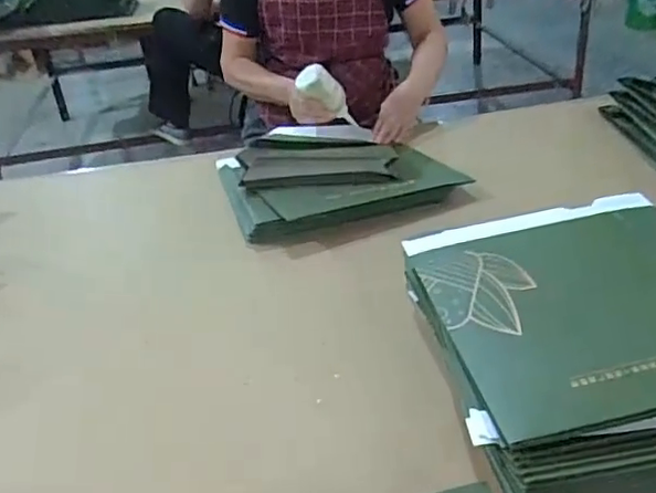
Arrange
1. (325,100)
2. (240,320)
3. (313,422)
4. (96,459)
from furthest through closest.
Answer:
(325,100), (240,320), (313,422), (96,459)

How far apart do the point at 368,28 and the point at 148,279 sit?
80.6 centimetres

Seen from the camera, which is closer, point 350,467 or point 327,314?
point 350,467

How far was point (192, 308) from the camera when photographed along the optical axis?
2.839 feet

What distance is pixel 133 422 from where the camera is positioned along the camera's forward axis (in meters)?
0.66

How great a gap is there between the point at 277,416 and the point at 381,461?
0.12 meters

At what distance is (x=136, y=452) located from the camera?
645 mm

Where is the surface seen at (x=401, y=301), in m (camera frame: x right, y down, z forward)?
(0.096, 0.072, 0.858)

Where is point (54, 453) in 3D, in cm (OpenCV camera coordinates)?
(-25.6, 19.4, 61.2)

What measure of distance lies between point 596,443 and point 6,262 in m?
0.90

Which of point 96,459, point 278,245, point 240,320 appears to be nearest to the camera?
point 96,459

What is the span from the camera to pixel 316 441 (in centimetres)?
68.6

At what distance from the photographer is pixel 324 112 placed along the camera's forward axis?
53.01 inches

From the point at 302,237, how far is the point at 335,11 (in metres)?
0.61

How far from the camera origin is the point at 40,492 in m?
0.59

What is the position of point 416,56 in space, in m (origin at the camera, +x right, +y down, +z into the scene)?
(0.200, -0.427, 1.473)

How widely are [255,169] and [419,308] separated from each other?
0.42 m

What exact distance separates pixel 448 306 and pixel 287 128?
76.8 centimetres

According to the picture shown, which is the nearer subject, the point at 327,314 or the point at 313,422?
the point at 313,422

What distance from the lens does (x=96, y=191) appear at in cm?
123.0

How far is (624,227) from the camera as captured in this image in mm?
812

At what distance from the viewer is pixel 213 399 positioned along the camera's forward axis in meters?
0.70

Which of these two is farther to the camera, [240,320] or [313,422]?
[240,320]
